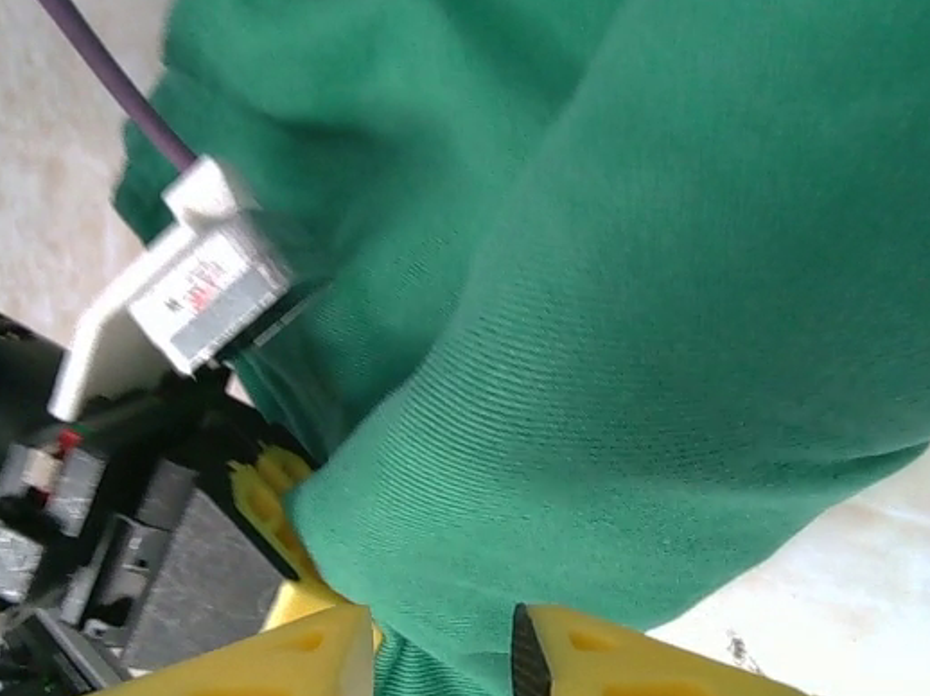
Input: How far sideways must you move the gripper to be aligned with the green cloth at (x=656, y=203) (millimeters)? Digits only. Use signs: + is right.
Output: 33
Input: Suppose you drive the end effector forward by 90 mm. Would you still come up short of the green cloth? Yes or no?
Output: no
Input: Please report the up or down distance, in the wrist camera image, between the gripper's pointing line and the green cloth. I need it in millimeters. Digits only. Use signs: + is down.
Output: -48
